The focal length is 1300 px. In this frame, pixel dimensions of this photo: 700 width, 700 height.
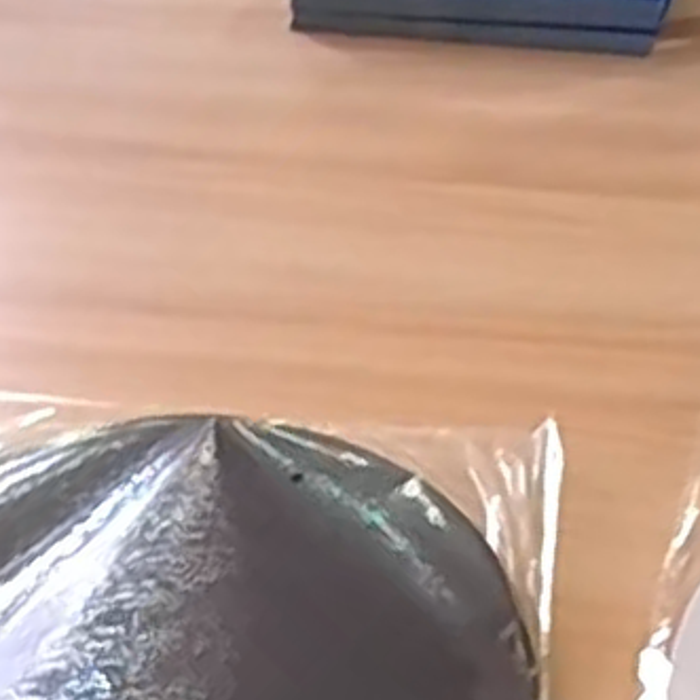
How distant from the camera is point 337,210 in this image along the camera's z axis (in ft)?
2.528

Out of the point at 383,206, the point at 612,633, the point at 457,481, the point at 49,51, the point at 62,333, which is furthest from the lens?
the point at 49,51

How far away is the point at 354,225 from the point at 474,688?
35.1 cm

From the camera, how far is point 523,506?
55.1 cm

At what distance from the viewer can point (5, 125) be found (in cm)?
86.0

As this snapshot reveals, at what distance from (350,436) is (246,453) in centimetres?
4.9

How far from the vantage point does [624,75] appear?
0.842 meters

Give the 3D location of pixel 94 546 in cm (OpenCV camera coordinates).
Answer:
(-10.5, 8.1, 54.4)

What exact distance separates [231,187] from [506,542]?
34.3cm

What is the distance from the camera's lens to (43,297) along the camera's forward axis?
0.713m

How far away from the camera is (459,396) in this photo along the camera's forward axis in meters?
0.640

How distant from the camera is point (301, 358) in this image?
2.226ft

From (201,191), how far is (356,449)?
10.33 inches

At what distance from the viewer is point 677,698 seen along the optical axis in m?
0.464

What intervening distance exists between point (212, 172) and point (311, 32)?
0.170 m

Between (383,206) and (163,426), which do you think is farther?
(383,206)

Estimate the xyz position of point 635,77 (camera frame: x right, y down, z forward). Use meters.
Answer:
(0.187, -0.179, 0.841)

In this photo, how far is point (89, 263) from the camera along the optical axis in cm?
73.7

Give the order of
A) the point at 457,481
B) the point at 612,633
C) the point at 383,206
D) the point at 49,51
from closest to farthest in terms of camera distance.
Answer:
the point at 612,633 → the point at 457,481 → the point at 383,206 → the point at 49,51

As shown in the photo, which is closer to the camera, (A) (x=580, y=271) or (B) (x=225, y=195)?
(A) (x=580, y=271)

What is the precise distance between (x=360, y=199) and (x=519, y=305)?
0.141 meters

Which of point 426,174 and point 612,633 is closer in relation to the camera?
point 612,633

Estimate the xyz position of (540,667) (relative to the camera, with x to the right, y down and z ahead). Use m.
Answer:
(0.072, 0.120, 0.486)
